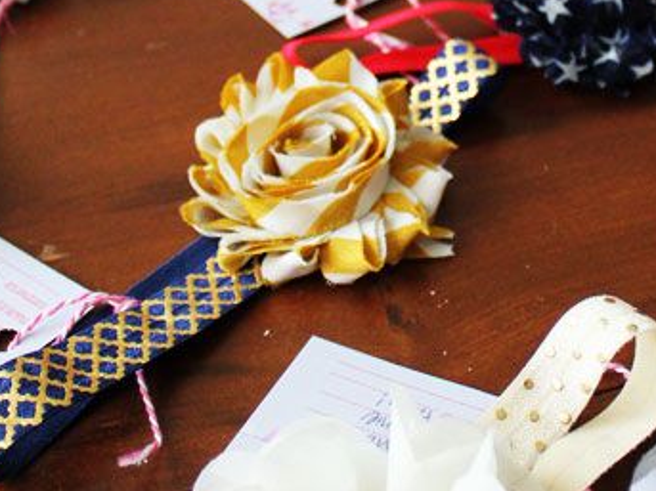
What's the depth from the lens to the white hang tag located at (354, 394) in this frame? Roughly 54.8 cm.
